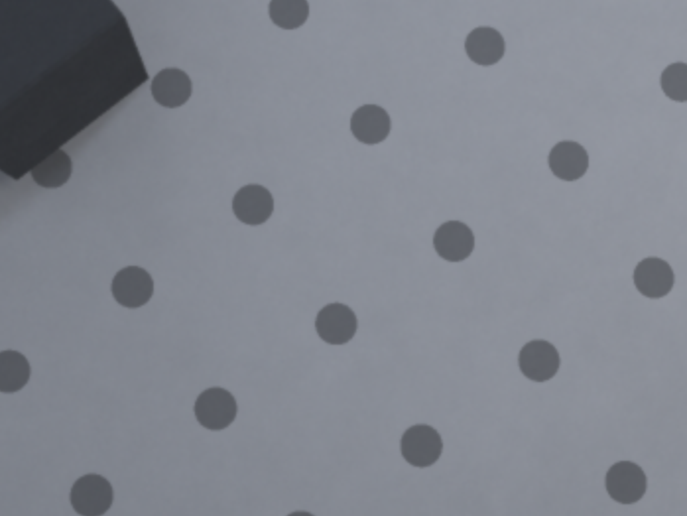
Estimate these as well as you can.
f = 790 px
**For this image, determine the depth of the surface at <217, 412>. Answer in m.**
0.229 meters

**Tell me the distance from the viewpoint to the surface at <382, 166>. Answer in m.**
0.241 meters

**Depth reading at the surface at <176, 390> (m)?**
0.228 meters

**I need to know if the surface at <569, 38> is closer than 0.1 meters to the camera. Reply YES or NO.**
NO

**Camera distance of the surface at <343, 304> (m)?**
0.236 meters

